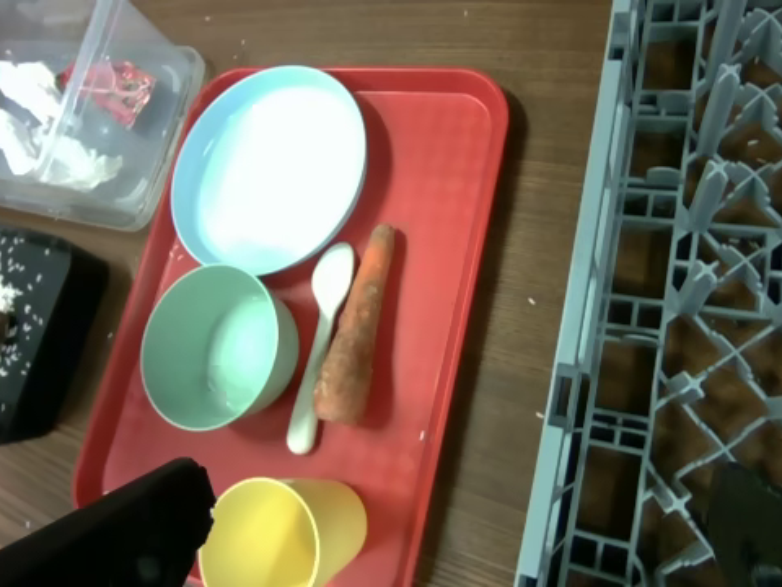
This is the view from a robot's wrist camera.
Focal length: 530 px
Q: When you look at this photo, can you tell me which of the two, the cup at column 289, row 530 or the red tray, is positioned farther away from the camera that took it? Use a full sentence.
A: Of the cup at column 289, row 530 and the red tray, the more distant from the viewpoint is the red tray.
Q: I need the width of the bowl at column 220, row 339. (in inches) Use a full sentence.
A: The bowl at column 220, row 339 measures 4 inches across.
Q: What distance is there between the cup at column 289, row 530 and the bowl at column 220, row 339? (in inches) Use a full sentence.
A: The distance of the cup at column 289, row 530 from the bowl at column 220, row 339 is about 6 inches.
